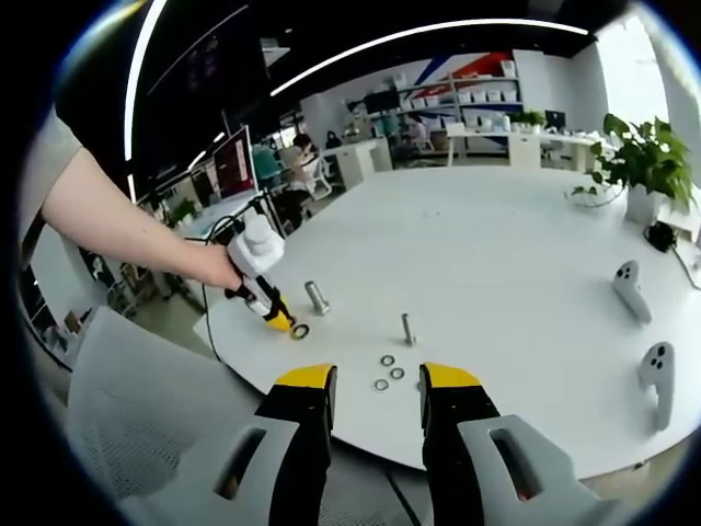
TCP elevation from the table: 16 centimeters
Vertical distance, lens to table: 28 centimeters
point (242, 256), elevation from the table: 17 centimeters
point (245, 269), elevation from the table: 15 centimeters
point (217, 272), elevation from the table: 17 centimeters
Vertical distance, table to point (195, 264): 20 centimeters
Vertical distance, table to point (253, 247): 18 centimeters
